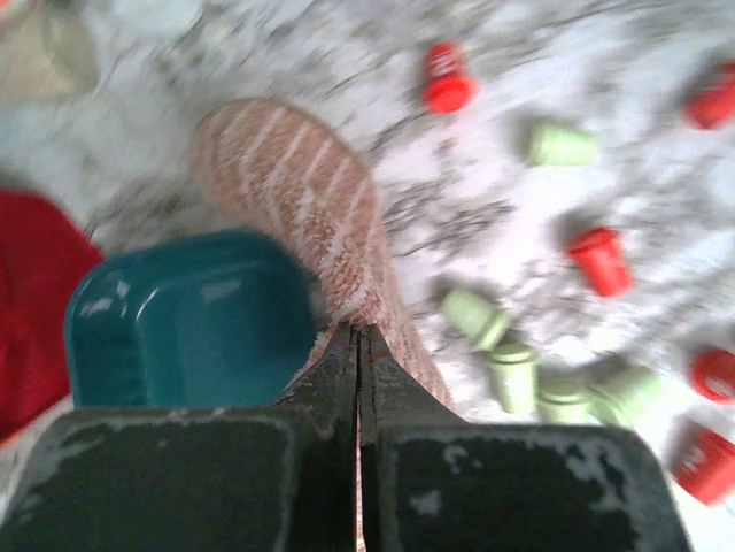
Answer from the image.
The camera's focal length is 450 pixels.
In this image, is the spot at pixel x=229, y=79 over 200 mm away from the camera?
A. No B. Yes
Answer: B
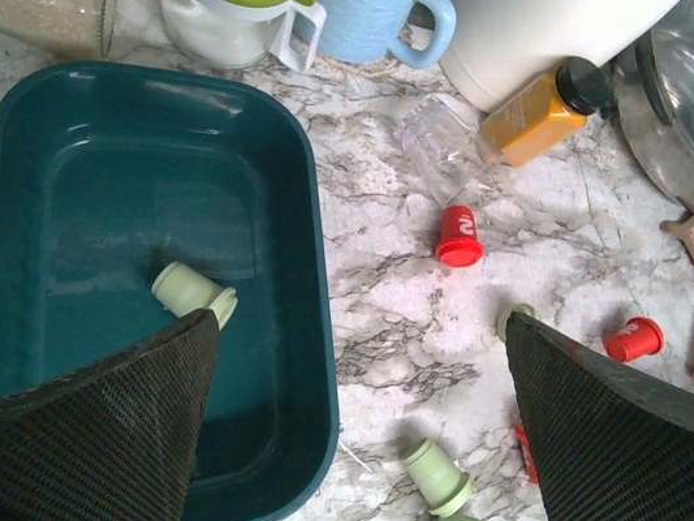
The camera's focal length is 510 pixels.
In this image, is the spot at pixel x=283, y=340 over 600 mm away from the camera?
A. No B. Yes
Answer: A
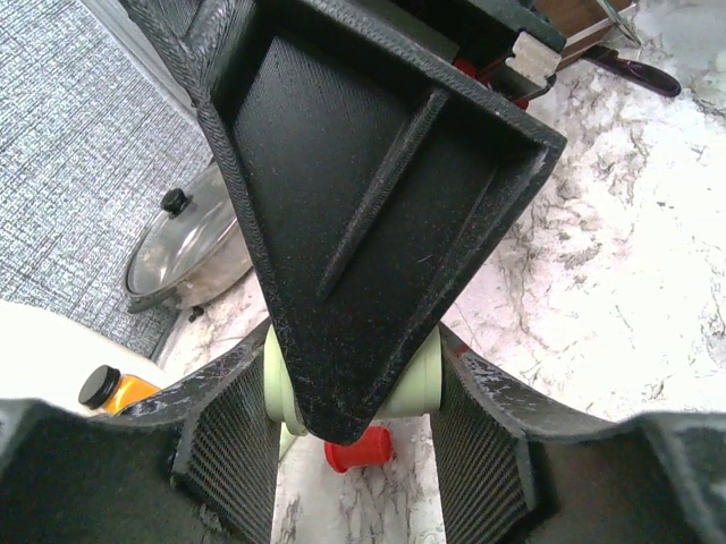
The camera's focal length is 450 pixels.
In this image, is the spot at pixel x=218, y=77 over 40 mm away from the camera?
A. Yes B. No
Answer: A
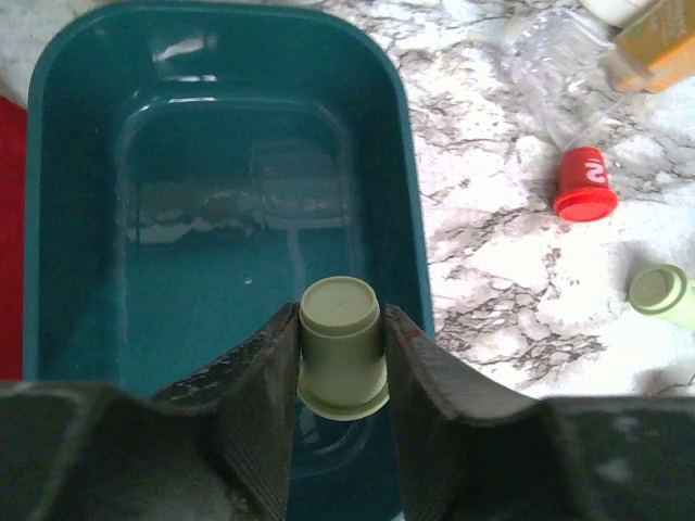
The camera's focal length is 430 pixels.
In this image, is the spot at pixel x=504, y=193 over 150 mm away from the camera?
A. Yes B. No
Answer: A
